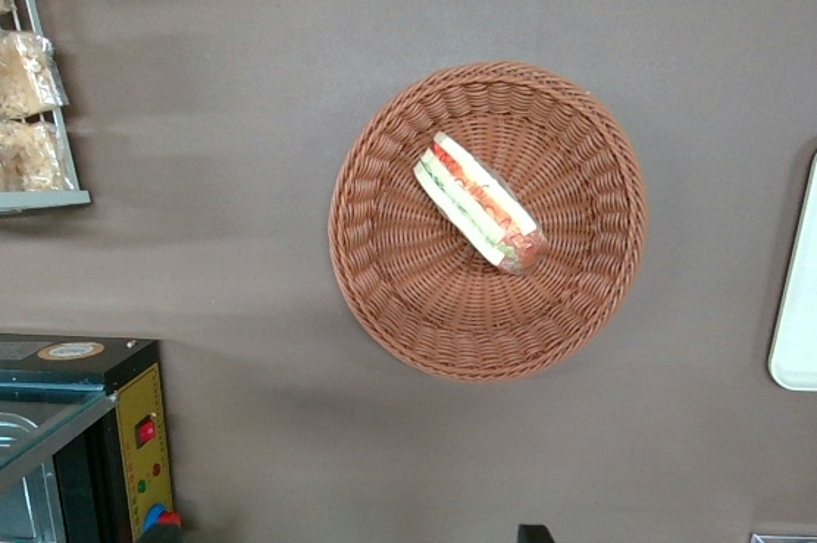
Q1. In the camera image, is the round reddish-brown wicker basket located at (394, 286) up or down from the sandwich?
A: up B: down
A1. B: down

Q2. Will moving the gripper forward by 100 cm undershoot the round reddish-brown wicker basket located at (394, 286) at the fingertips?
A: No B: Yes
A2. A: No

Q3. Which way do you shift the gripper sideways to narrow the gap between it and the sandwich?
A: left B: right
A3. B: right

